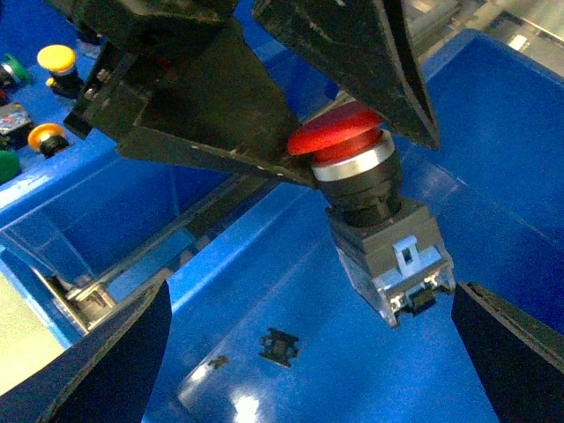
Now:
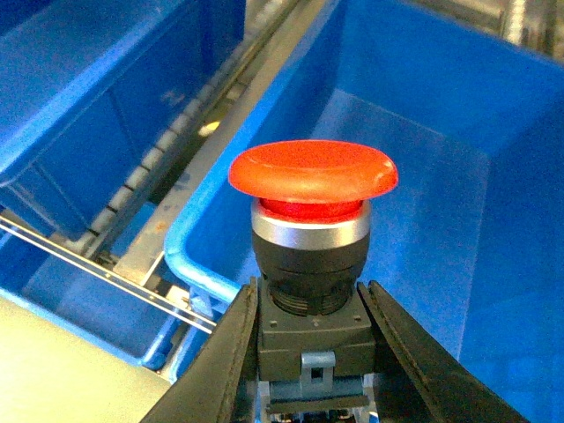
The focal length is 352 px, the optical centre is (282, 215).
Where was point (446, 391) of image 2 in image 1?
on the gripper
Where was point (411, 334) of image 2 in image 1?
on the gripper
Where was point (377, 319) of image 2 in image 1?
on the gripper
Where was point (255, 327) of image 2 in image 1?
on the gripper
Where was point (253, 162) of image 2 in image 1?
moved
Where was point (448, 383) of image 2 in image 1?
on the gripper
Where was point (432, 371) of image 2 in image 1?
on the gripper
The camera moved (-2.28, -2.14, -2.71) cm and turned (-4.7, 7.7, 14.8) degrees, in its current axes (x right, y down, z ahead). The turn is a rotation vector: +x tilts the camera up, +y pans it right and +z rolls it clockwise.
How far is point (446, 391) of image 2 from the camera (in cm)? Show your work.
In image 1: it moves with the camera, so can't triangulate
Estimated depth ≈ 6.2 cm
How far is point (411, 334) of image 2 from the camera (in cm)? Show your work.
In image 1: it moves with the camera, so can't triangulate
Estimated depth ≈ 7.3 cm
